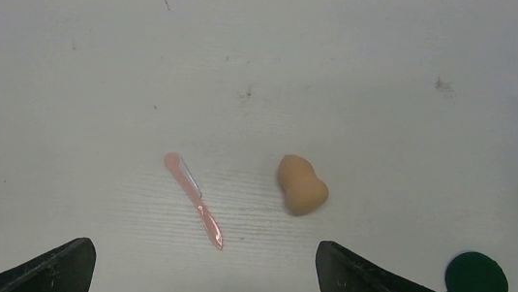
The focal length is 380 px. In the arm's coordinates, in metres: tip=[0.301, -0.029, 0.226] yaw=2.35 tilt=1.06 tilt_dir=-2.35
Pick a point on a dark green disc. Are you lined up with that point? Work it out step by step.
Dark green disc: at (475, 279)
Going straight down, the gripper lands at: (218, 262)
Error right in the picture ≈ 0.233 m
Error up in the picture ≈ -0.016 m
Picture right, in the arm's axes = (cos(yaw), sin(yaw)) = (cos(2.35), sin(2.35)) = (-0.703, 0.711)
Picture up, in the arm's axes = (-sin(yaw), cos(yaw)) = (-0.711, -0.703)
Move = error right × picture right + error up × picture up = 0.233 × (-0.703, 0.711) + (-0.016) × (-0.711, -0.703) = (-0.152, 0.177) m
Goal = tip + move = (0.301, -0.029) + (-0.152, 0.177) = (0.149, 0.148) m
Length of the move = √((-0.152)² + 0.177²) = 0.233 m
Lined up (within 0.02 m)? 0.233 ≥ 0.02, so no
